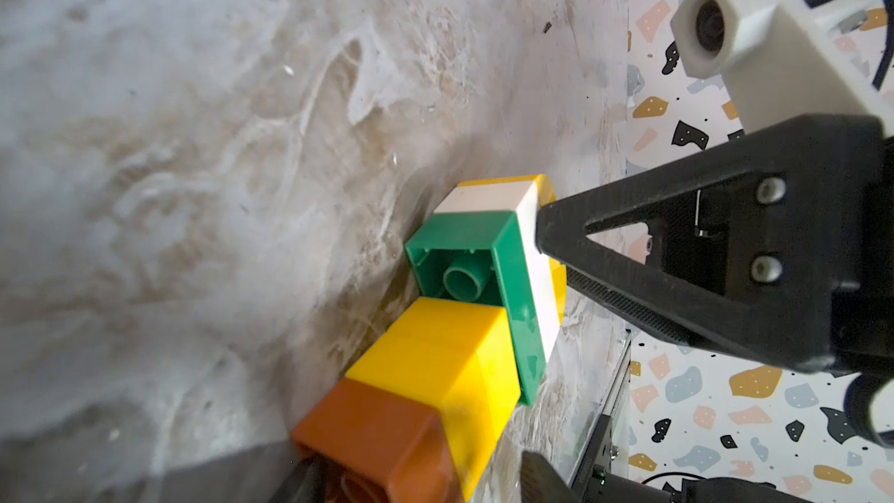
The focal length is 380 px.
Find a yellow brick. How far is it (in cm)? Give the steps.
Location: (439, 359)
Edges: (401, 317), (504, 425)
Apparent span = √((504 − 401)² + (425 − 317)²) = 149 px
Physical span ≈ 4.2 cm
Distance from the camera = focal length × physical span / apparent span = 380 × 4.2 / 149 = 10.7 cm
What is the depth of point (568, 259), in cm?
12.7
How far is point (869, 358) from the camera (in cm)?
10.9
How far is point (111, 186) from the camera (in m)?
0.062
